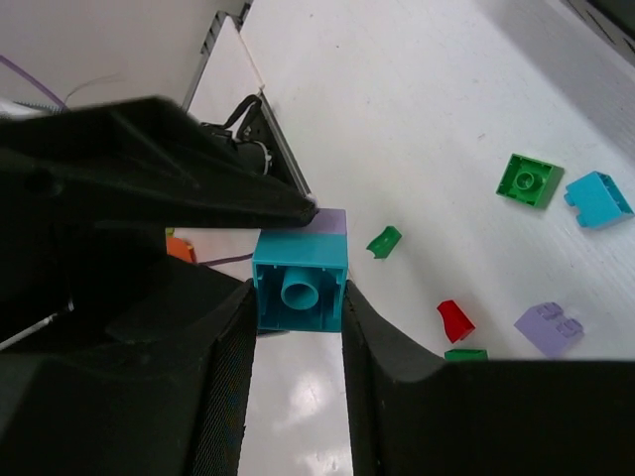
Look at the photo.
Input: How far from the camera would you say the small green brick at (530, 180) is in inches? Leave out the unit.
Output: 11.3
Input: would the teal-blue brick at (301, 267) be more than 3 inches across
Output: no
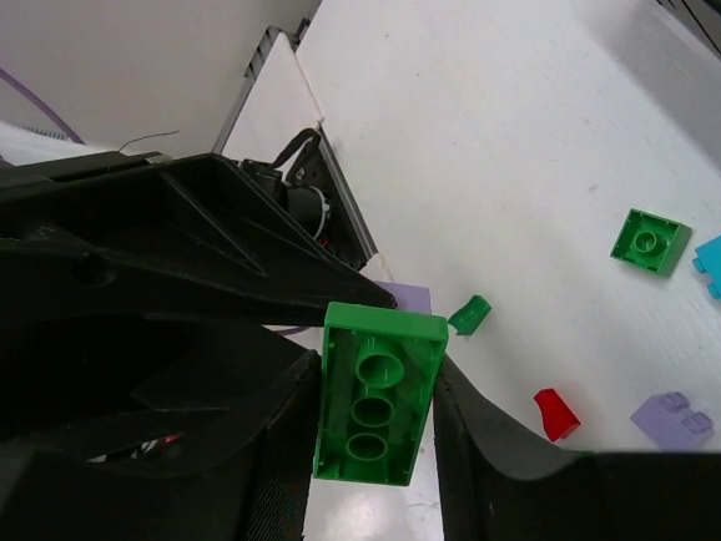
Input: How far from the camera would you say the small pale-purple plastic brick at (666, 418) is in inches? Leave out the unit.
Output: 10.6
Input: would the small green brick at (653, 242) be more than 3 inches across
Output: no
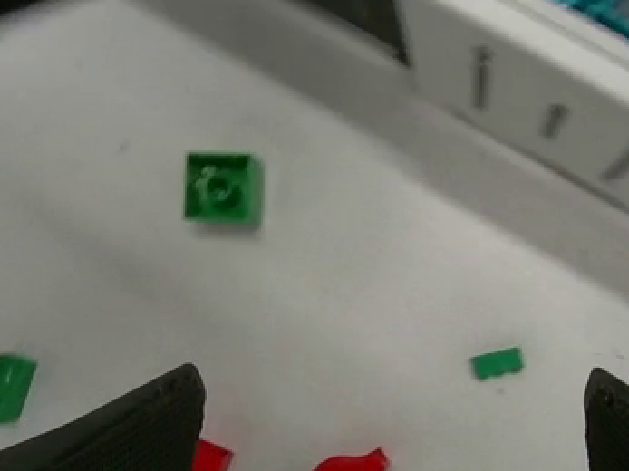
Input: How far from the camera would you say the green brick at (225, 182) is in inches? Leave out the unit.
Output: 13.2
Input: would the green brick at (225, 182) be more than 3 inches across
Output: no
